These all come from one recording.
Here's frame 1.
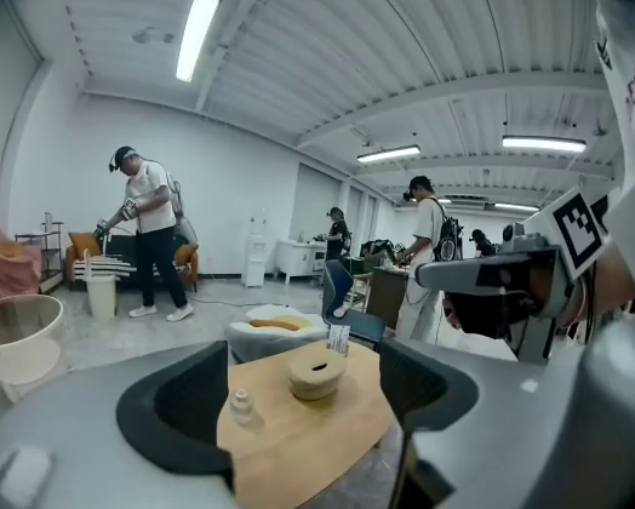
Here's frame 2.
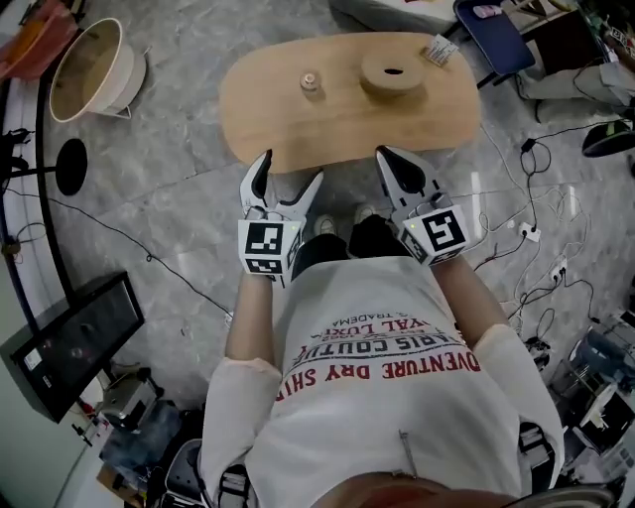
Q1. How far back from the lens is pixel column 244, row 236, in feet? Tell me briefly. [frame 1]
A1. 10.6 feet from the camera.

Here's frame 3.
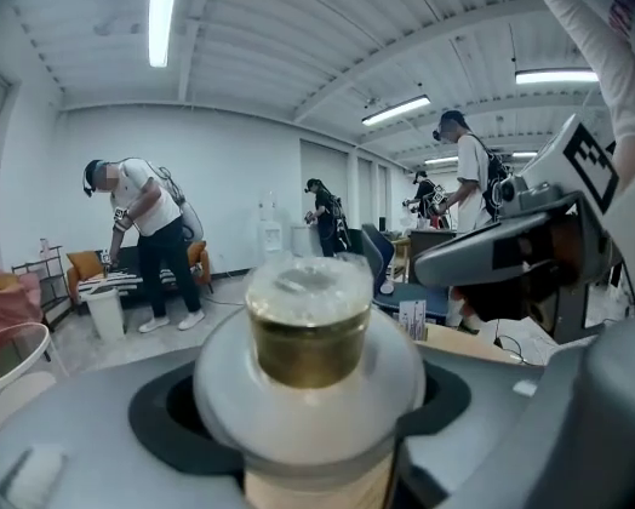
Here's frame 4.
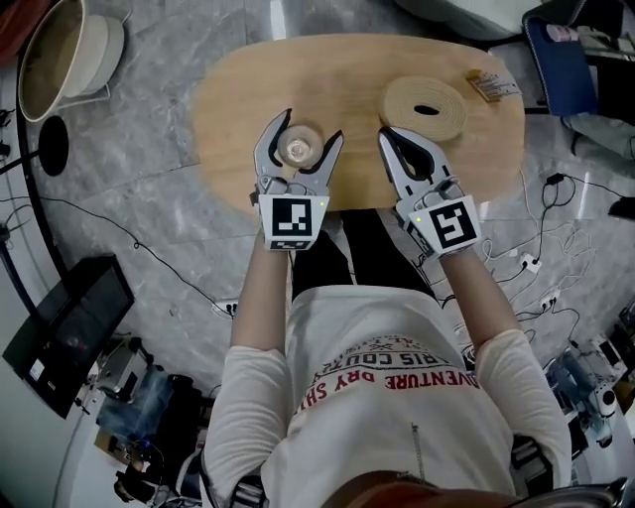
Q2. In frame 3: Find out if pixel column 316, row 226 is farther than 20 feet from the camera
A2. No.

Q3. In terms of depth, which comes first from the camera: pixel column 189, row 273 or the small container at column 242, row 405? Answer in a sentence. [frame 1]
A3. Pretty sure it's the small container at column 242, row 405.

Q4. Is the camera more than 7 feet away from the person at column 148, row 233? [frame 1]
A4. No.

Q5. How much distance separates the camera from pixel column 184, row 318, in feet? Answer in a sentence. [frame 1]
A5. It's about 5.1 feet away.

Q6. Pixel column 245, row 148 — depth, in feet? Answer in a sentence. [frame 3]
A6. It's about 8.9 feet away.

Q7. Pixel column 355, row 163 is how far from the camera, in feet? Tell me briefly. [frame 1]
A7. Maybe 14.5 feet.

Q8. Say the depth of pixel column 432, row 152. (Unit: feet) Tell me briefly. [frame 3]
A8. Maybe 14.1 feet.

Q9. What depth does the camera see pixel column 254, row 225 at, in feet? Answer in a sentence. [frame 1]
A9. Pixel column 254, row 225 sits about 9.4 feet away.

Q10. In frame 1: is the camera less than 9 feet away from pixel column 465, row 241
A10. No.

